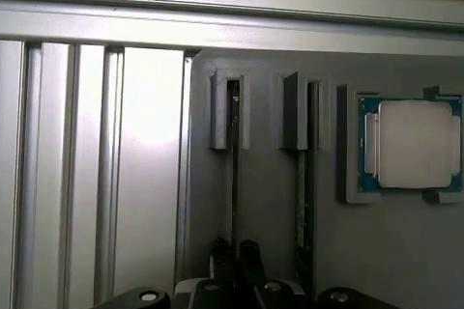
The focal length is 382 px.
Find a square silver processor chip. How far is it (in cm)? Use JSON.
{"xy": [416, 143], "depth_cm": 17.7}
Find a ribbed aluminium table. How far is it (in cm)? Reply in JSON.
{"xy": [37, 197], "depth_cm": 18.6}
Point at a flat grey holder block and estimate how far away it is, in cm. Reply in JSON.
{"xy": [396, 265], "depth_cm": 18.9}
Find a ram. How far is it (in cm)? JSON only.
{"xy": [233, 157], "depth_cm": 18.0}
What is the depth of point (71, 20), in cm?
18.7
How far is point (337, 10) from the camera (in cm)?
19.8
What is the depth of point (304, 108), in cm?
16.7
